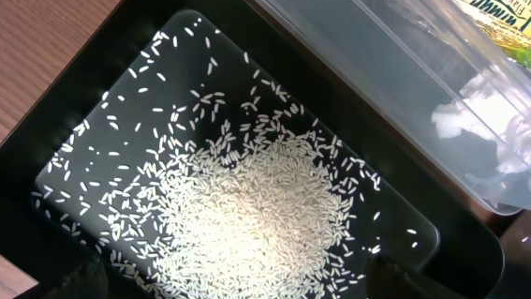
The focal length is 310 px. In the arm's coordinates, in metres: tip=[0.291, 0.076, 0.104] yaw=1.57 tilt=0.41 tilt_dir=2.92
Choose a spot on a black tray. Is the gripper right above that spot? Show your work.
Black tray: pixel (35, 246)
Spot straight below the gripper: (216, 204)
Gap right in the picture ≈ -0.111 m
Gap up in the picture ≈ -0.023 m
Picture right, in the arm's axes = (cos(yaw), sin(yaw)) = (cos(1.57), sin(1.57)) = (0.001, 1.000)
Picture up, in the arm's axes = (-sin(yaw), cos(yaw)) = (-1.000, 0.001)
Move = gap right · picture right + gap up · picture up = -0.111 · (0.001, 1.000) + (-0.023) · (-1.000, 0.001) = (0.023, -0.111) m
New position = tip + move = (0.291, 0.076) + (0.023, -0.111) = (0.314, -0.035) m
Distance to move = √(0.023² + (-0.111)²) = 0.113 m
Lined up (within 0.02 m)? 0.113 ≥ 0.02, so no
